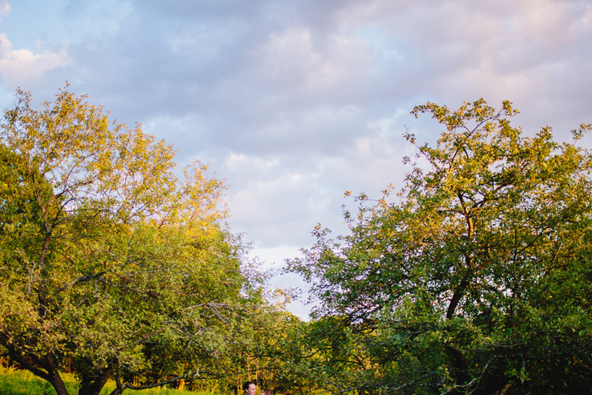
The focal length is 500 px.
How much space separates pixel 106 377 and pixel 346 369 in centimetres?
672

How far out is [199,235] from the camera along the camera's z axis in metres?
15.2

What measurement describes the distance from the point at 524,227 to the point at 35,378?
19.7 m

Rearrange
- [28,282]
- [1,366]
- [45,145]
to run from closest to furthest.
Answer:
[28,282] → [45,145] → [1,366]

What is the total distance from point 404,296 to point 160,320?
243 inches

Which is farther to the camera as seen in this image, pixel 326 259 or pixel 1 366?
pixel 1 366

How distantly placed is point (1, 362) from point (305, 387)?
871 inches

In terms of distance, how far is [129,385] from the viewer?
1394 centimetres

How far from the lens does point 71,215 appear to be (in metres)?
13.6

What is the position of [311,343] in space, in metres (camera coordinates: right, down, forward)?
(0.41, 3.89, 13.28)

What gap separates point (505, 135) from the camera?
13.2 meters

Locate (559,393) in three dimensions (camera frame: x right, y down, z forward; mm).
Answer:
(8011, 5967, 15401)

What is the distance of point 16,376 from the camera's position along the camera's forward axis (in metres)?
20.5

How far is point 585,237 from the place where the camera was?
11925 millimetres

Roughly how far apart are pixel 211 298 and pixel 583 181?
34.2 ft

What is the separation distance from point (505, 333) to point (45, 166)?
40.4 ft

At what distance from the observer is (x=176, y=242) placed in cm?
1352

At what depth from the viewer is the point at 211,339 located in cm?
1301

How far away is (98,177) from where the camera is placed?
45.6 feet

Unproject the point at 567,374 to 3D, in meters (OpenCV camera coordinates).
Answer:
(6.96, 4.55, 12.99)

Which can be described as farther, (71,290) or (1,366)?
(1,366)

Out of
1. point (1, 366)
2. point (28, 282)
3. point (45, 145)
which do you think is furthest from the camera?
point (1, 366)
